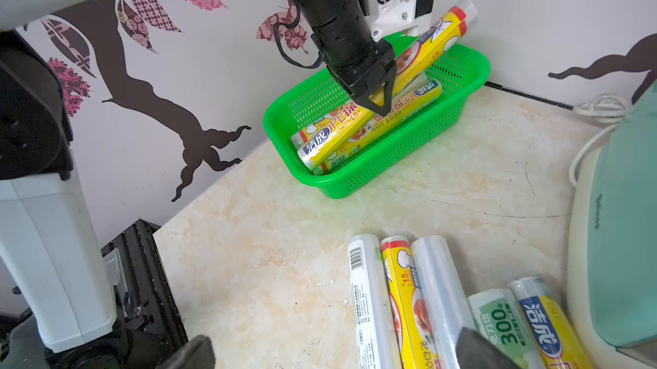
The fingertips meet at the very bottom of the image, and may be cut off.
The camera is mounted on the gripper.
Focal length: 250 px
Would moving the gripper 9 centimetres in its pointing direction leave it still before the barcode at pixel 356,254? (yes/no)

Yes

left or right of the gripper, the barcode at pixel 356,254?

Right

